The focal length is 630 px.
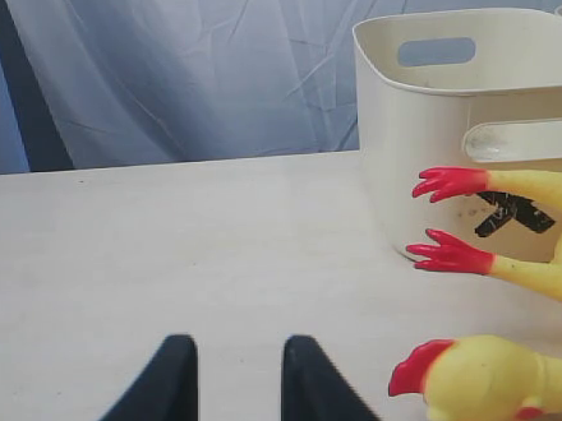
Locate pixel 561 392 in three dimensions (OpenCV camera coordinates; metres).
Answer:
(0.139, 0.091, 0.327)

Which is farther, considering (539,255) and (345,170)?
(345,170)

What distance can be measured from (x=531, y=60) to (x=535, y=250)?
8.61 inches

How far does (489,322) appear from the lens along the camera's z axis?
1.426ft

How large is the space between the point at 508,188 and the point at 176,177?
0.365 metres

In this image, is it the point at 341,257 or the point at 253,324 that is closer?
the point at 253,324

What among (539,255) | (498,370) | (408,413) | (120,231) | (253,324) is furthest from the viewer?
(120,231)

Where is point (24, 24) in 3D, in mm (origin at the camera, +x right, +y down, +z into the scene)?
(-363, -263, 874)

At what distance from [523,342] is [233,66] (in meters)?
0.544

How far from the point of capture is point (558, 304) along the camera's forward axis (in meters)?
0.448

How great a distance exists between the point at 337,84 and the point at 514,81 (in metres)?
0.252

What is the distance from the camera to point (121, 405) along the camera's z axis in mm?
88

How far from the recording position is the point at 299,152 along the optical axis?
0.892 m

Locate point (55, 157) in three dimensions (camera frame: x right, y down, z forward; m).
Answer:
(-0.364, -0.086, 0.996)

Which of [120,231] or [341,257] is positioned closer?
[341,257]

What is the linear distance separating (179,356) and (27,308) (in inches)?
15.97

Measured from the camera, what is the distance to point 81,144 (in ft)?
3.215

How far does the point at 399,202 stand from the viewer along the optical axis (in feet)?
1.590

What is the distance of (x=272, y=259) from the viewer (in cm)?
51.2

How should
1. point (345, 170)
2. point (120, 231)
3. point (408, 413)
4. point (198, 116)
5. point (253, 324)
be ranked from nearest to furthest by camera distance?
point (408, 413) < point (253, 324) < point (120, 231) < point (345, 170) < point (198, 116)

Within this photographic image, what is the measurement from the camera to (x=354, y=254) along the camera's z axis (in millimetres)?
516

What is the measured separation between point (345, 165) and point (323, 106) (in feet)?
0.655

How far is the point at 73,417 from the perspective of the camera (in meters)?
0.367
